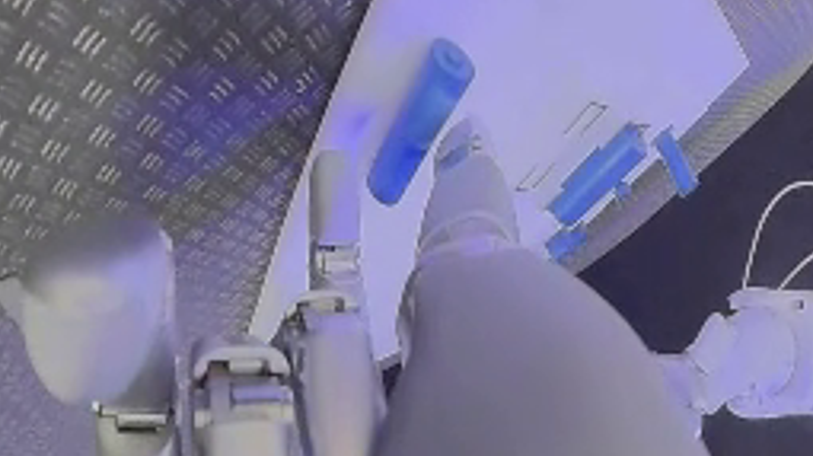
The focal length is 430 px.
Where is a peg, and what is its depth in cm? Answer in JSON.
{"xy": [422, 119], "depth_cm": 12.2}
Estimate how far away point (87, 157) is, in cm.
9.1
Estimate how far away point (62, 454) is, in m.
0.216
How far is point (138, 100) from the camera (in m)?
0.088
